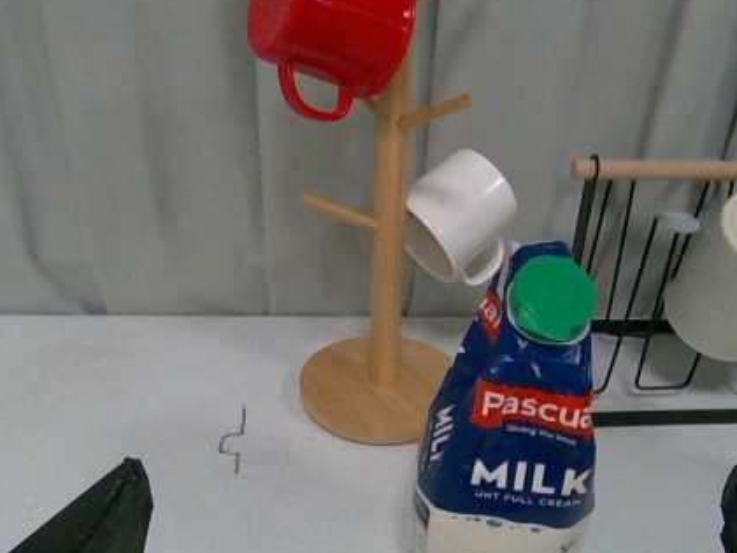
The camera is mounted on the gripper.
In the image from the wrist camera, what shift lines the gripper up on the cup at pixel column 330, row 13? Roughly is fine. The offset is 2 centimetres to the left and 3 centimetres up.
